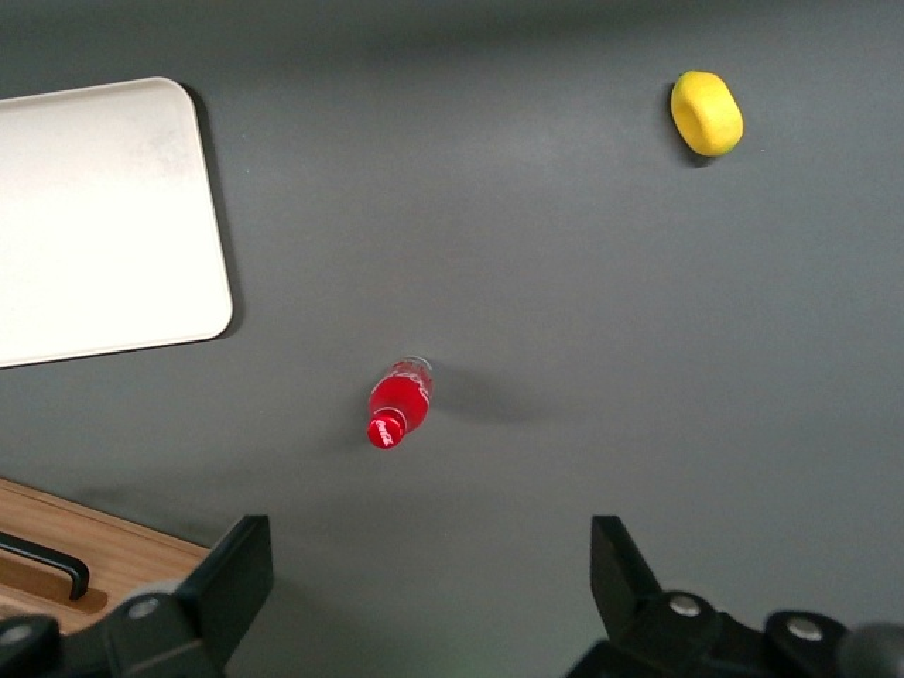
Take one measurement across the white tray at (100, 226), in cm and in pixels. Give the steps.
Physical size ≈ 27.3 cm
Opposite edges: (82, 89), (119, 350)
Size in the image = sqrt((119 - 82)^2 + (350 - 89)^2) = 264 px
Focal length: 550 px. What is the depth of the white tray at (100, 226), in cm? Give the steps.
Distance from the camera = focal length * physical size / size in the image = 550 * 27.3 / 264 = 56.9 cm
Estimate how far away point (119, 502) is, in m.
0.62
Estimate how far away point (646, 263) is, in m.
0.58
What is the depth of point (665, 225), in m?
0.58
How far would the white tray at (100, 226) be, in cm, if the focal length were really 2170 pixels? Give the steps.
Distance from the camera = focal length * physical size / size in the image = 2170 * 27.3 / 264 = 224.4 cm
